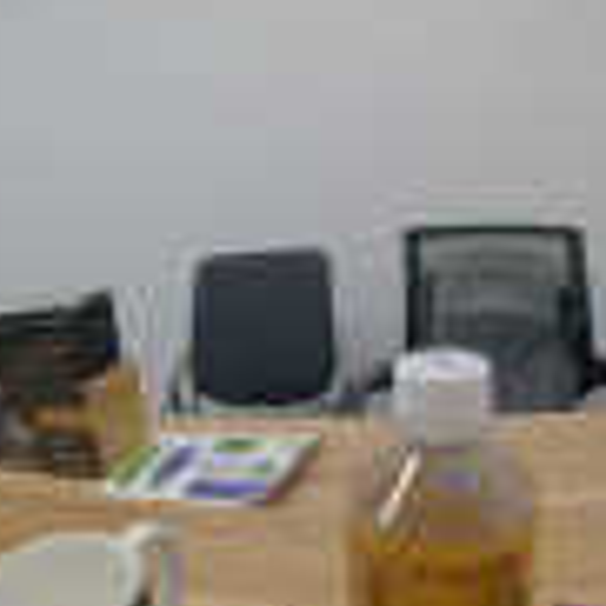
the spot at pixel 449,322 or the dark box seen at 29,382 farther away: the spot at pixel 449,322
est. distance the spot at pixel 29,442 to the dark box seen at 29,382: 6.7 cm
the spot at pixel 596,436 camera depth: 50.2 cm
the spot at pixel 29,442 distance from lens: 53.5 cm
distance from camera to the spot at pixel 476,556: 14.3 cm
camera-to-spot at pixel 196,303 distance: 153.7 cm
